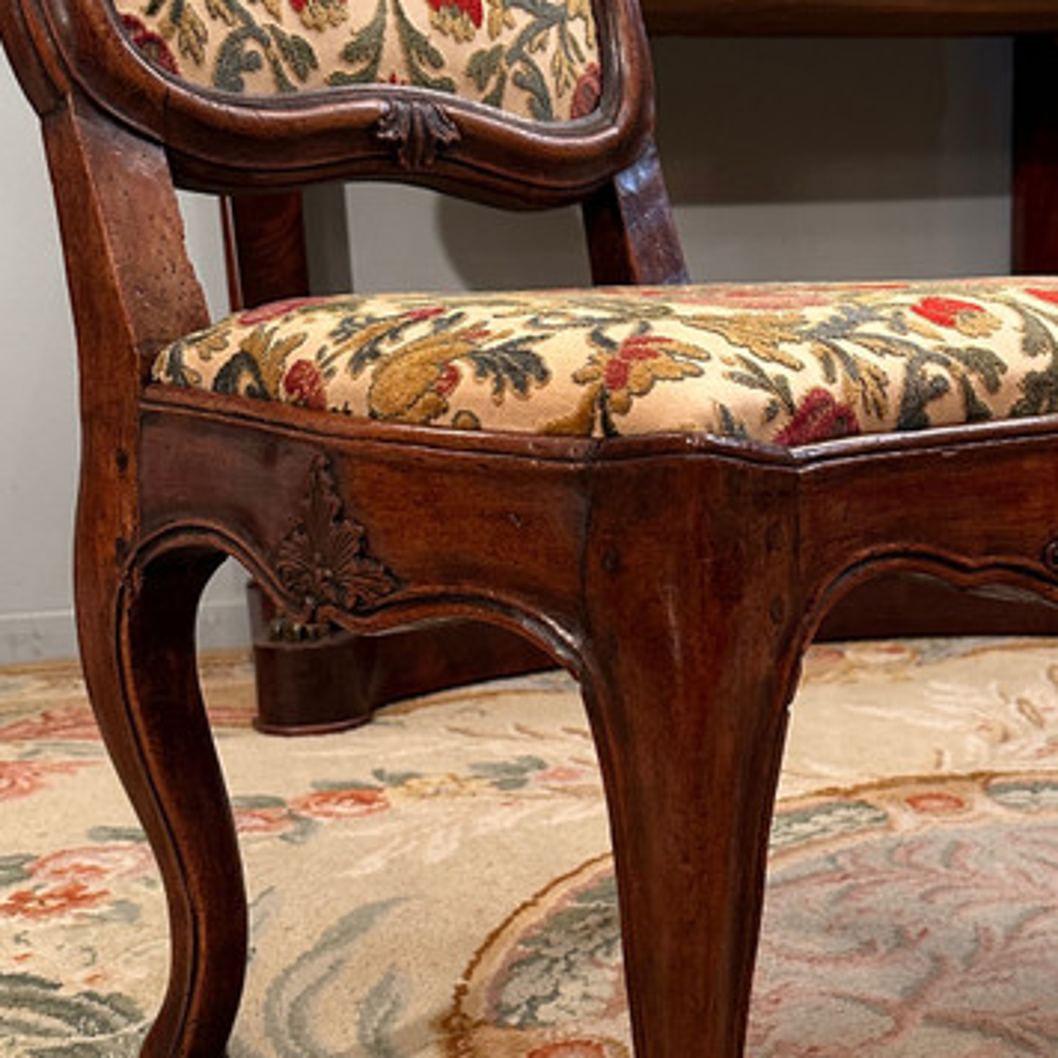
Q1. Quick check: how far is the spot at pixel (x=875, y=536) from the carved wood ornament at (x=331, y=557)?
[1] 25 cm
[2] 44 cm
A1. 1

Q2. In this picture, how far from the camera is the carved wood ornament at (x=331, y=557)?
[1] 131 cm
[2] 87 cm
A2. 1

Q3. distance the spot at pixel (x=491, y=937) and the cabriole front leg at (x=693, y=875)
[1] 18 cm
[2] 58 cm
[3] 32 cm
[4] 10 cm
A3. 2

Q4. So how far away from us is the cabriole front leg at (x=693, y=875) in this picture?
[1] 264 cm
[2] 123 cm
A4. 2

